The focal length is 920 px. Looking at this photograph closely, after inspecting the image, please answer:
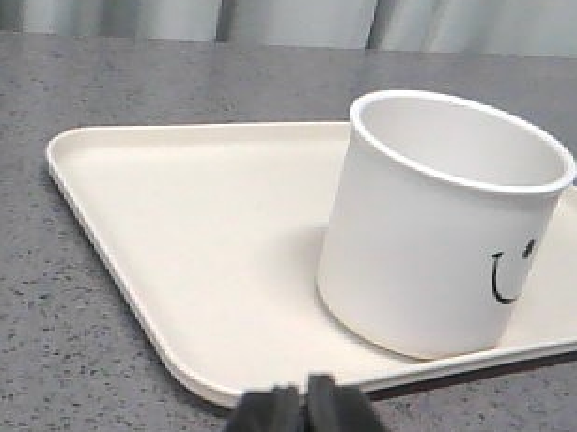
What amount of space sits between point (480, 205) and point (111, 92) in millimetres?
298

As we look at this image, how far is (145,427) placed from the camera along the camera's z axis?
1.028 feet

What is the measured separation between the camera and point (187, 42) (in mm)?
672

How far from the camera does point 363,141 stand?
349 millimetres

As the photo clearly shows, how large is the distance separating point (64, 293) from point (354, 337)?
120mm

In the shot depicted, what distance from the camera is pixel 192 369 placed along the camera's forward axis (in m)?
0.342

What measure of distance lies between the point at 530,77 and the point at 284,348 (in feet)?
1.601

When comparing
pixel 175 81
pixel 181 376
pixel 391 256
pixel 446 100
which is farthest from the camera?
pixel 175 81

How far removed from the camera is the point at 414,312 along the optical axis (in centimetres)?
36.0

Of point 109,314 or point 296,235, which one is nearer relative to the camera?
point 109,314

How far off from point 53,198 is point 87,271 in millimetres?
64

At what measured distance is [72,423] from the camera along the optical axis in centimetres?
30.8

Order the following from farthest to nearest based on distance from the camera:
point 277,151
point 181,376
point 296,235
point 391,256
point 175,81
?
point 175,81 → point 277,151 → point 296,235 → point 391,256 → point 181,376

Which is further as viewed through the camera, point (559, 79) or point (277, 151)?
point (559, 79)

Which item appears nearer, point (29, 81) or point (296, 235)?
point (296, 235)

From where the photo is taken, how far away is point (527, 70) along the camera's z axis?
790mm

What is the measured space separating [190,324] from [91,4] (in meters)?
0.376

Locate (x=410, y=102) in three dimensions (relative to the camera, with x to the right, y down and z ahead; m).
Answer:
(0.053, -0.050, 0.403)

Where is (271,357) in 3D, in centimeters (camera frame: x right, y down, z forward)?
(-0.7, 5.6, 36.1)

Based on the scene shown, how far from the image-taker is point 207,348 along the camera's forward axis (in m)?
0.357

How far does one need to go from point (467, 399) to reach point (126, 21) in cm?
43.1

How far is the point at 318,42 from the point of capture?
74.3cm

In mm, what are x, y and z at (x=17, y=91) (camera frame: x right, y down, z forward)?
(-156, -72, 535)
